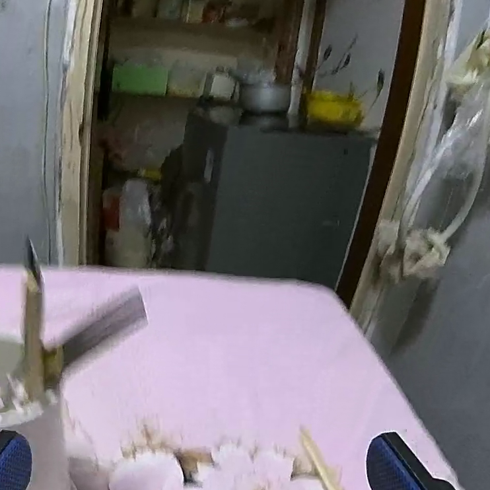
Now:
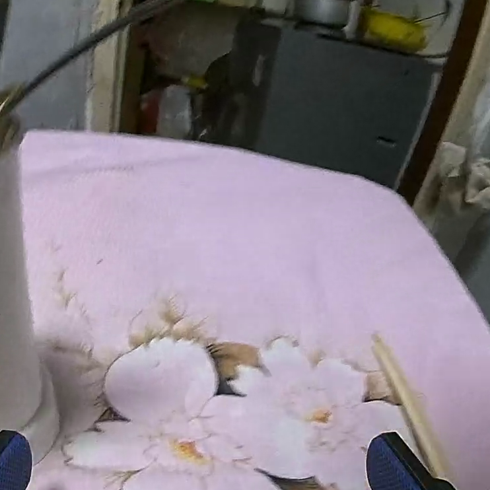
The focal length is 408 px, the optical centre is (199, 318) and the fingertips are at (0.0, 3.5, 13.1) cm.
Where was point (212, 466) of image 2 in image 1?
out of view
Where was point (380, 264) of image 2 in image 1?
[312, 366]
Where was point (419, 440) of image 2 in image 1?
out of view
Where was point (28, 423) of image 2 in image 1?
out of view
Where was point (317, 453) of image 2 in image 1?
out of view
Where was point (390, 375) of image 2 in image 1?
[311, 456]
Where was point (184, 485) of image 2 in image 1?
out of view
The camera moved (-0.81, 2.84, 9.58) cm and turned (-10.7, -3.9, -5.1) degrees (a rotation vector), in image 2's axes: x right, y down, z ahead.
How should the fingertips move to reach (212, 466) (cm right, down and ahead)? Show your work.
In image 1: out of view, so can't triangulate
Depth ≈ 16.2 cm
Right of the camera ≈ 0.5 cm
Down from the camera ≈ 6.2 cm
Offset = (right, down, depth) − fingertips = (0.5, 6.2, 16.2) − (0.0, 3.5, 13.1) = (0.5, 2.7, 3.1) cm
If I closed now, would that point be between the fingertips? no
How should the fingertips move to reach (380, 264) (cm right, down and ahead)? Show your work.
In image 1: (312, 366)
Lens distortion: too large to triangulate
Depth ≈ 30.1 cm
Right of the camera ≈ 14.5 cm
Down from the camera ≈ -4.3 cm
Offset = (right, down, depth) − fingertips = (14.5, -4.3, 30.1) − (0.0, 3.5, 13.1) = (14.5, -7.8, 17.0) cm
If I closed now, would that point be between the fingertips? no
